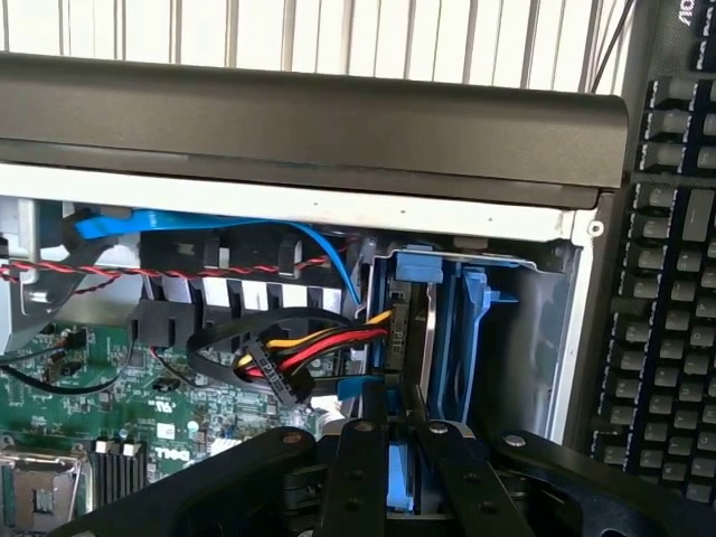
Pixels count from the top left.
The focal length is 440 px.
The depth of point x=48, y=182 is 5.9 in.
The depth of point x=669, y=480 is 11.8 in.
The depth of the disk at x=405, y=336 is 6.7 in.
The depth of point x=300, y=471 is 3.8 in.
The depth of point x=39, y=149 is 5.8 in.
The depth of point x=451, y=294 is 7.8 in.
